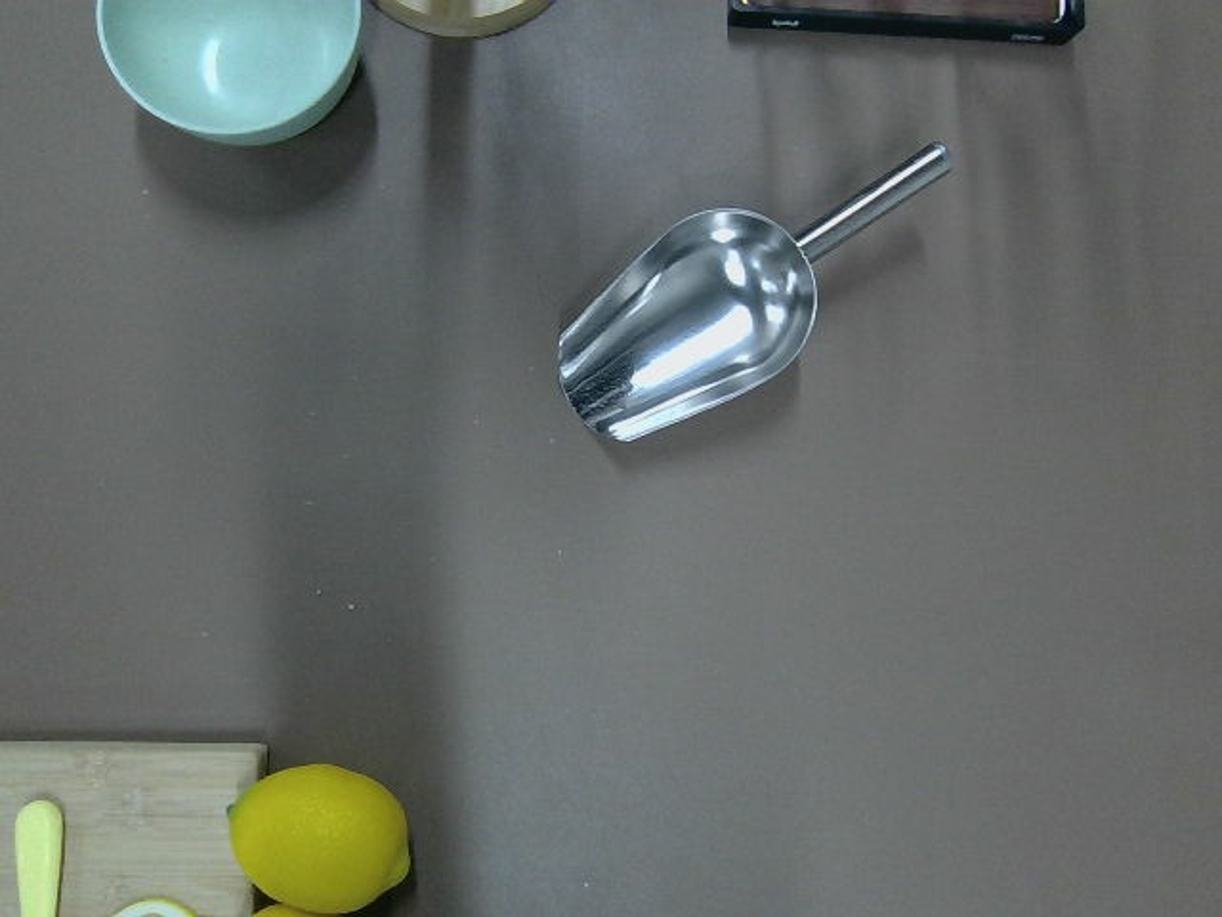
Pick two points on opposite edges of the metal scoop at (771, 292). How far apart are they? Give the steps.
True size ≈ 8.7 cm
Opposite edges: (703, 213), (808, 336)
Size in pixels = √((808 − 703)² + (336 − 213)²) = 162 px
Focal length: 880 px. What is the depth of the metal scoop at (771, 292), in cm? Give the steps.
Distance from the camera = focal length × true size ÷ size in pixels = 880 × 8.7 ÷ 162 = 47.3 cm
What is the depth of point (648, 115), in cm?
51.5
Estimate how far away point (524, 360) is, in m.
0.50
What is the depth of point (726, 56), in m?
0.52
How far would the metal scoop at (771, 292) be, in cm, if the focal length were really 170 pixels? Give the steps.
Distance from the camera = focal length × true size ÷ size in pixels = 170 × 8.7 ÷ 162 = 9.1 cm
